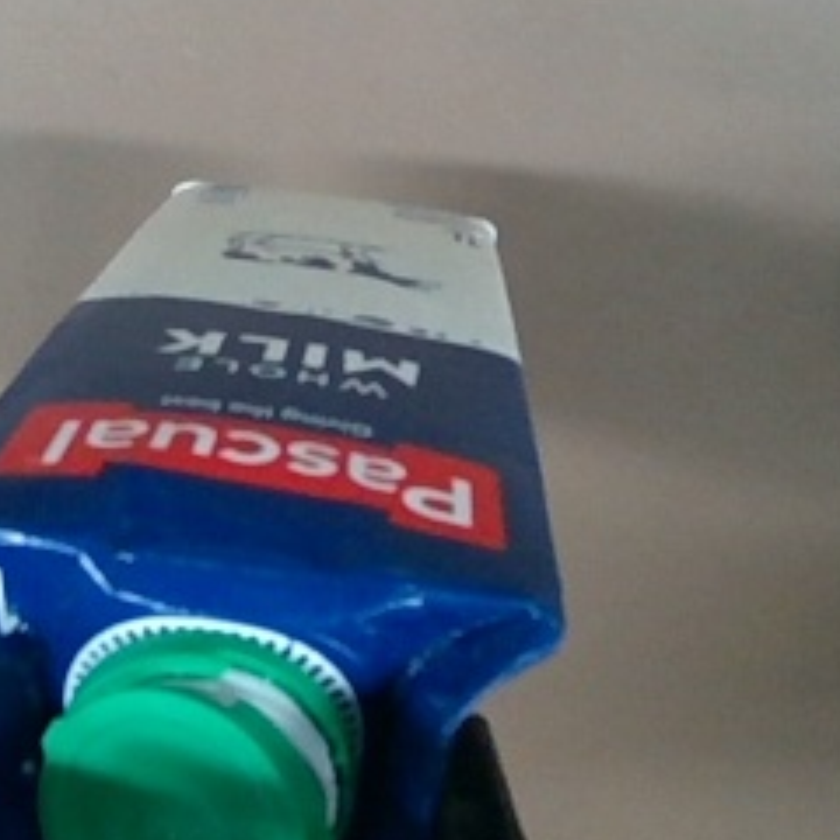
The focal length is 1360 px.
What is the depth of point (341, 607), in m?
0.133
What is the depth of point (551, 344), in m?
0.451
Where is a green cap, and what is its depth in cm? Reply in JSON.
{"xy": [197, 771], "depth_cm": 12.6}
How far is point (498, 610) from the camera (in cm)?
13.3
